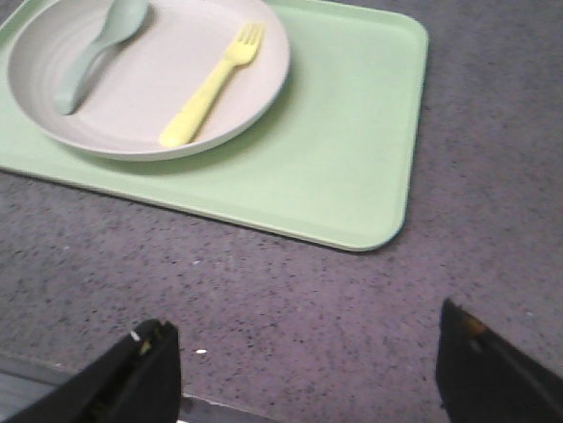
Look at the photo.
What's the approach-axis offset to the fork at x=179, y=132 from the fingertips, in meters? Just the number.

0.268

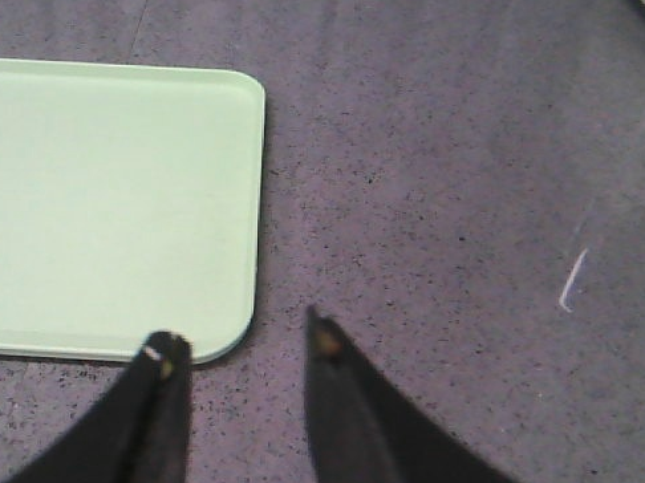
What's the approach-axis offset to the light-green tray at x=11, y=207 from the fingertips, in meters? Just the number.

0.279

